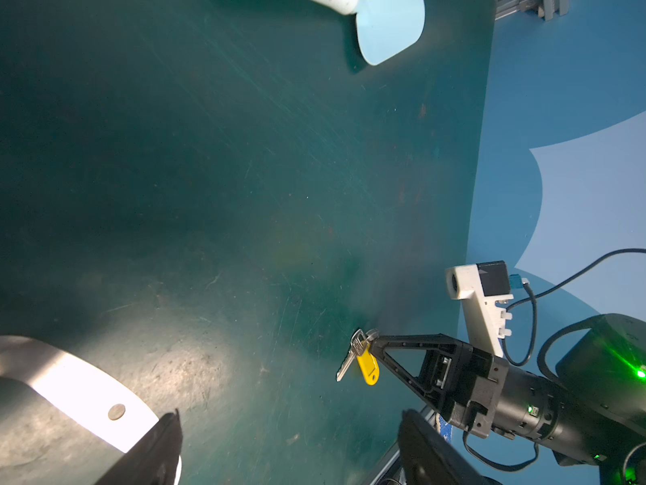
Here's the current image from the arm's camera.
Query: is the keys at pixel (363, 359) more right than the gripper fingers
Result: yes
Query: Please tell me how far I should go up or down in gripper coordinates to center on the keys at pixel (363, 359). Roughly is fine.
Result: 0.11 meters down.
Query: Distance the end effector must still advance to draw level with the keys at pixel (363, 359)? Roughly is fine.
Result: About 0.15 meters.
